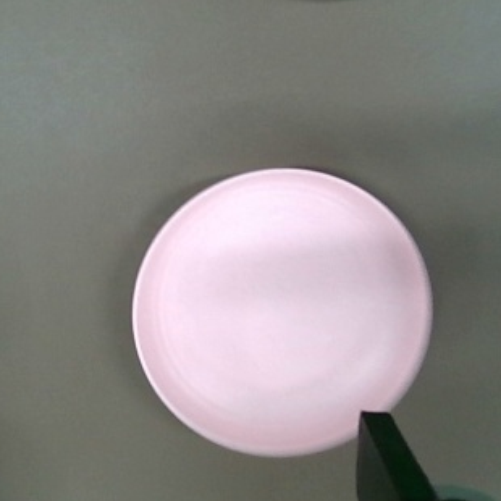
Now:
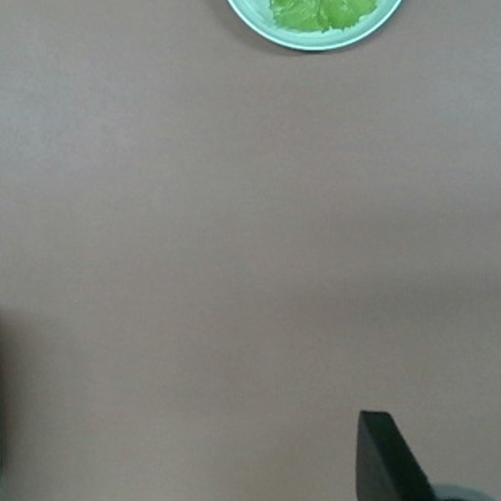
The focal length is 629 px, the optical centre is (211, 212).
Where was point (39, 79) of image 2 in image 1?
out of view
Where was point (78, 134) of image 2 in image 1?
[9, 142]
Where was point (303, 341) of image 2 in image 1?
hidden
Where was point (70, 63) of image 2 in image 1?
out of view
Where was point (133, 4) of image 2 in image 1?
out of view
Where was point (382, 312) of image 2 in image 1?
[477, 377]
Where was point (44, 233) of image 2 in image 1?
out of view
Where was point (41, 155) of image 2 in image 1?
out of view
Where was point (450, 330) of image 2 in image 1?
out of view
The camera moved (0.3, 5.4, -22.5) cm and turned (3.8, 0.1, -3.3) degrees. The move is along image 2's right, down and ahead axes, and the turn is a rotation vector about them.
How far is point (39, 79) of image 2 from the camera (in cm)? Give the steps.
Same point in image 1: out of view, so can't triangulate
Depth ≈ 65.1 cm
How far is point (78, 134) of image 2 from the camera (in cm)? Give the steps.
Same point in image 1: (9, 142)
Lens distortion: small
Without the rotation = (9, 142) rotated by (-3.8, -0.1, 3.3) degrees = (12, 172)
Disparity in x = 12 − 78 = -66 px
Pixels from centre = 12 − 211 = -199 px
Depth = (focal length × move right − pixels from centre × move ahead) ÷ disparity = (629 × 0.3 − (-199) × (-22.5)) ÷ (-66) = (188.7 − 4477.5) ÷ (-66) = -4288.8 ÷ (-66) = 65.0 cm
